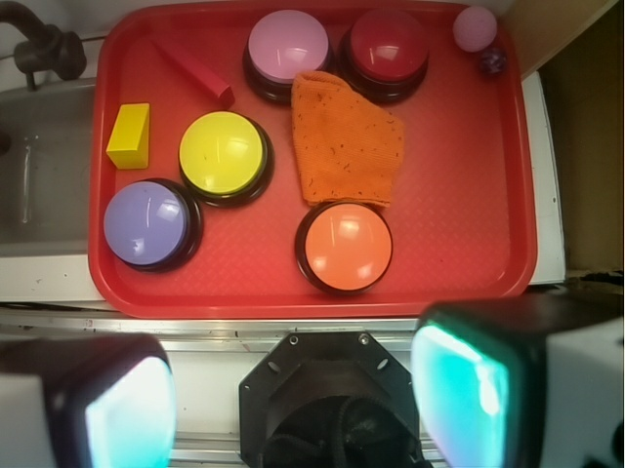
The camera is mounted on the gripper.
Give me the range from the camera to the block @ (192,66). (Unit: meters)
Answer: The camera is 0.295 meters from the block @ (192,66).
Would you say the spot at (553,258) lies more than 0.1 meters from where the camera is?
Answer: Yes.
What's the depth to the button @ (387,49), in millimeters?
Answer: Looks like 280 millimeters.
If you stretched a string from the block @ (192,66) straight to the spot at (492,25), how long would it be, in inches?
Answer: The distance is about 11.3 inches.
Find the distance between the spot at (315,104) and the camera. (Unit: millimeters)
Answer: I'd estimate 272 millimeters.
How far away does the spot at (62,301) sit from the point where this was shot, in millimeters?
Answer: About 305 millimeters from the camera.
